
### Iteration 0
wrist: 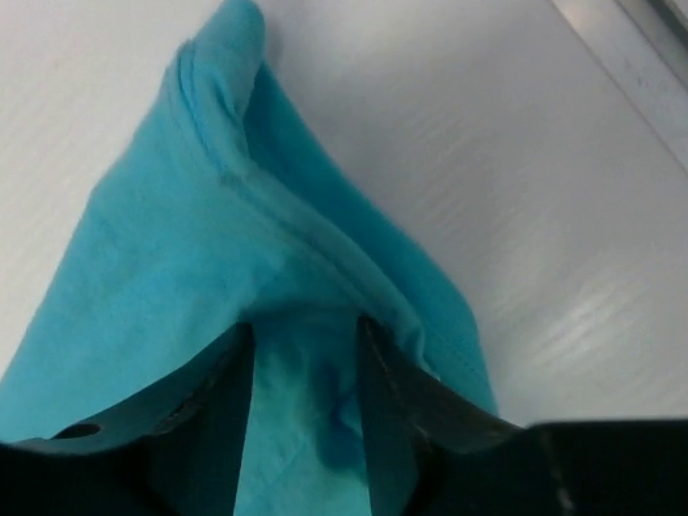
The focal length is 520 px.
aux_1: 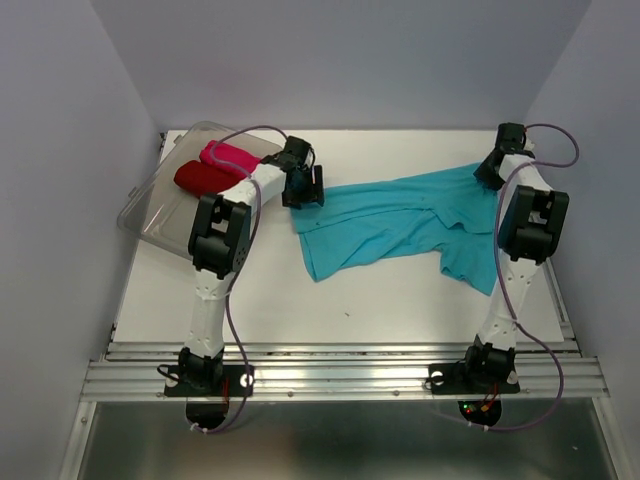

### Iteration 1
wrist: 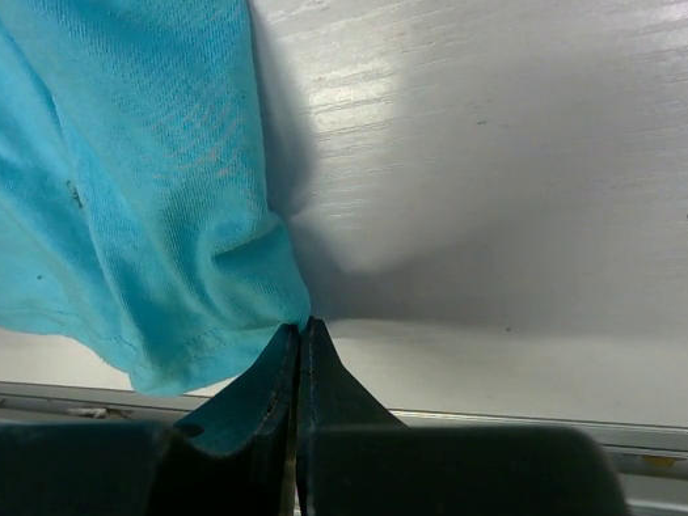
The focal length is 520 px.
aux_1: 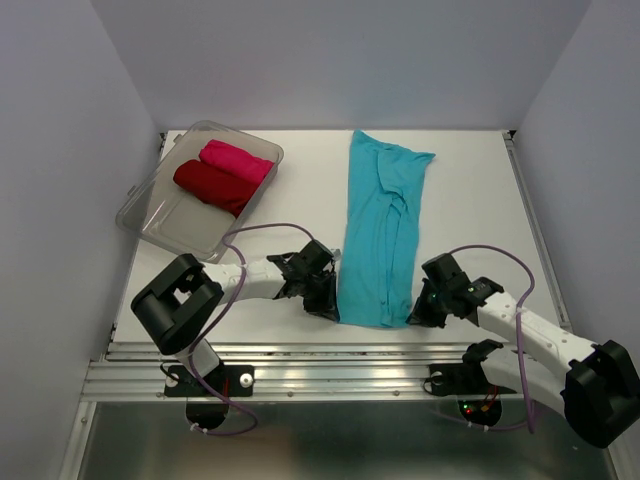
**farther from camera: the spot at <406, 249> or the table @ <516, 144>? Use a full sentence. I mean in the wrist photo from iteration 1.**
Comparing the table @ <516, 144> and the spot at <406, 249>, the more distant object is the spot at <406, 249>.

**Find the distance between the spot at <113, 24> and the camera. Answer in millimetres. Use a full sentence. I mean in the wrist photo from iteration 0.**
The spot at <113, 24> appears at a camera distance of 150 millimetres.

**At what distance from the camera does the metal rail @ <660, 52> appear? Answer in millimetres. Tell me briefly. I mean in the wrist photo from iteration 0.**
The depth of the metal rail @ <660, 52> is 140 millimetres.

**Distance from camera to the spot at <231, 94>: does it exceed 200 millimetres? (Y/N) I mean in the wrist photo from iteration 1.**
N

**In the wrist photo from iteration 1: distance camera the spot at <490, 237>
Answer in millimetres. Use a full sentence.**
From where the picture was taken, the spot at <490, 237> is about 122 millimetres away.

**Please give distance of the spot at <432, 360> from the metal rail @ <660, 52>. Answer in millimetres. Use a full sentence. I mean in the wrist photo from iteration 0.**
Between the spot at <432, 360> and the metal rail @ <660, 52>, the distance is 102 millimetres.

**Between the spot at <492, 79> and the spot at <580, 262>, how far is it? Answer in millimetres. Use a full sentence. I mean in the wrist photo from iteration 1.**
The spot at <580, 262> and the spot at <492, 79> are 47 millimetres apart.

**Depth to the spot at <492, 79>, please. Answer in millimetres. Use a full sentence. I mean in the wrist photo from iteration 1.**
In camera coordinates, the spot at <492, 79> has a depth of 100 millimetres.

